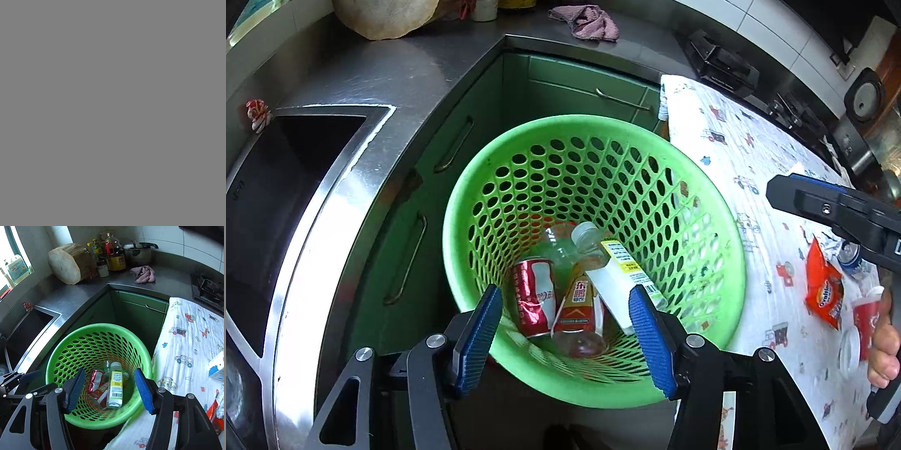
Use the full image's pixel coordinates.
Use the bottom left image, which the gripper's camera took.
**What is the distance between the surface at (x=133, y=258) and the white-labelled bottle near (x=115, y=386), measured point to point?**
75.1 cm

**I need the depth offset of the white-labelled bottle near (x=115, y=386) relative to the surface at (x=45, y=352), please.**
-6.3 cm

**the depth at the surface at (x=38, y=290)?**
60.0 cm

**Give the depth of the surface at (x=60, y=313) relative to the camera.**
43.1 cm

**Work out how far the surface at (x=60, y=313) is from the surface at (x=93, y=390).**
35.9 cm

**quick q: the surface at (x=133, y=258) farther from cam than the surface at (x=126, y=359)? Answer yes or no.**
Yes

